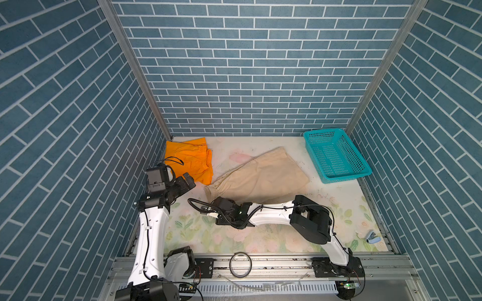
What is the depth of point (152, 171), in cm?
58.1
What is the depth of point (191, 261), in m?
0.678
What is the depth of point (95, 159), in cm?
67.6
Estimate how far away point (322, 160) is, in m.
1.127
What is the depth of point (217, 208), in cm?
66.6
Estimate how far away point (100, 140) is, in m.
0.705
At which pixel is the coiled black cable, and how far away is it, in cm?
(250, 259), 77.5 cm
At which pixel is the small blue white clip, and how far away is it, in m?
(370, 239), 0.814 m
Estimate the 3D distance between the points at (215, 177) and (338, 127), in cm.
85.9
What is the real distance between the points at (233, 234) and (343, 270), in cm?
45.2
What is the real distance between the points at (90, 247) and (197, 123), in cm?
79.9
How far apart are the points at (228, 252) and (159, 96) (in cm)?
90.3
